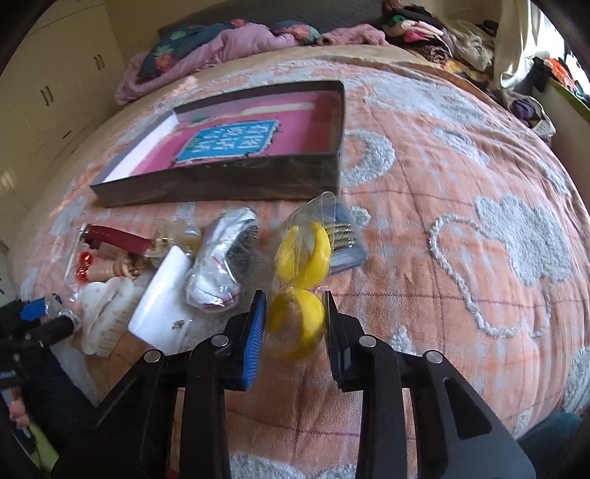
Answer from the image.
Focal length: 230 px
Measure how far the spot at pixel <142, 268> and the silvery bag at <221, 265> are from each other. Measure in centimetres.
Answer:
8.9 cm
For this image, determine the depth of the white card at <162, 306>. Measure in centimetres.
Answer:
11.5 cm
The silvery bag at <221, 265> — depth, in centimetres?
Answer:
12.7 cm
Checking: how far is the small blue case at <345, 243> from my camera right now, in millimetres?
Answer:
128 mm
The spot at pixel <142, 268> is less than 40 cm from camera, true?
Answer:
yes
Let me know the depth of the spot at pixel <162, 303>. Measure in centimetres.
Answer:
11.5 cm
